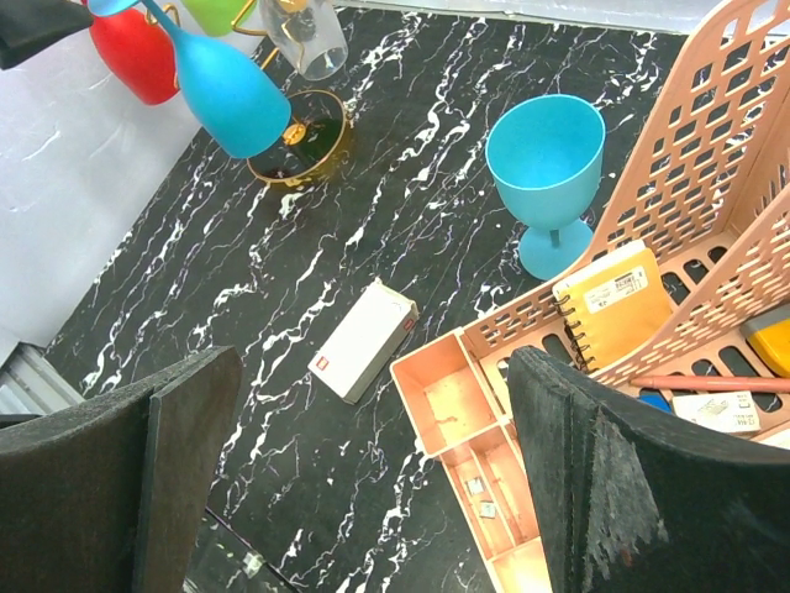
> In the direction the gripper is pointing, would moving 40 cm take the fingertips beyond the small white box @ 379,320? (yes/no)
Yes
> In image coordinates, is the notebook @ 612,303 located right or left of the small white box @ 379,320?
Right
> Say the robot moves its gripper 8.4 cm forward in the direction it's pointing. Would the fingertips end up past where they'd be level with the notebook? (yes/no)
No
